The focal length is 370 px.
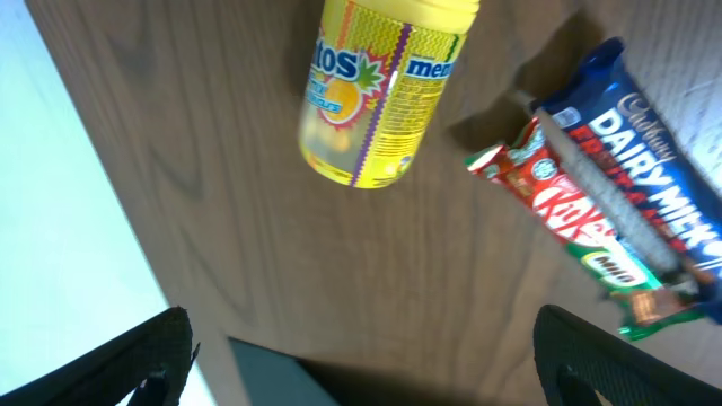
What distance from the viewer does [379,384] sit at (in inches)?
12.94

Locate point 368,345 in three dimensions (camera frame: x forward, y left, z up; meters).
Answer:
(0.305, -0.009, -0.120)

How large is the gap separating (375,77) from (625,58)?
0.11m

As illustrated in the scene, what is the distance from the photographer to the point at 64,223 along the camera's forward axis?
0.987 ft

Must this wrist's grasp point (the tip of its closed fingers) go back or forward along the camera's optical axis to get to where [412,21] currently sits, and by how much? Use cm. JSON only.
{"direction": "forward", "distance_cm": 2.7}

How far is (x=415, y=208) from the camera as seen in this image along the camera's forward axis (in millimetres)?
221

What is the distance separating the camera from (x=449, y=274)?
237mm

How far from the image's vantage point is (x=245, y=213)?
0.27 meters

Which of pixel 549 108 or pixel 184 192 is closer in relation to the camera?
pixel 549 108

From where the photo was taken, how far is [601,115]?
14.6cm

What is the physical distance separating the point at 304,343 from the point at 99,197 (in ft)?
0.73

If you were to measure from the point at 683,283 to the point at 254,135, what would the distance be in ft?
0.81

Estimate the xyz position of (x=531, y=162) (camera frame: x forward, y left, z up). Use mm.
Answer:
(166, -79, 17)

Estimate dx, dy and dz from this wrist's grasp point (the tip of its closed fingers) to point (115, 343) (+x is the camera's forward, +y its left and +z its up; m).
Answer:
(-0.023, 0.048, 0.007)

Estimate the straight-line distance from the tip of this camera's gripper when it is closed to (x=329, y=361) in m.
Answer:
0.27

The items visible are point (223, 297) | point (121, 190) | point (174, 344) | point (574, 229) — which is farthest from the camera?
point (223, 297)

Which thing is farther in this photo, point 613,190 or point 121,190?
point 121,190

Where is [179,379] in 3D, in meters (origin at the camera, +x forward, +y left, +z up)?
(0.090, 0.044, -0.044)

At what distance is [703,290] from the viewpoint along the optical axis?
169 millimetres

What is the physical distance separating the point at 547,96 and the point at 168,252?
0.32 m

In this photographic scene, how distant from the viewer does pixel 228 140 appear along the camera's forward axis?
0.24m

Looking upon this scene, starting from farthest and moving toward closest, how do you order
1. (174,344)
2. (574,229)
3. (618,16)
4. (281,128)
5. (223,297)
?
(223,297)
(281,128)
(574,229)
(618,16)
(174,344)

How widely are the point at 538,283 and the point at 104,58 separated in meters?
0.32

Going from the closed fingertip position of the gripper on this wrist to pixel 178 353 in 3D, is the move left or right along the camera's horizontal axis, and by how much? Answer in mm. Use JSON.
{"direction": "left", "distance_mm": 44}

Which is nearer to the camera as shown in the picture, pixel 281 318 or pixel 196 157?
pixel 196 157

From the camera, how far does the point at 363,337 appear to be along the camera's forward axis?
30.1 centimetres

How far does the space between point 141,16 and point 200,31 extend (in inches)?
1.64
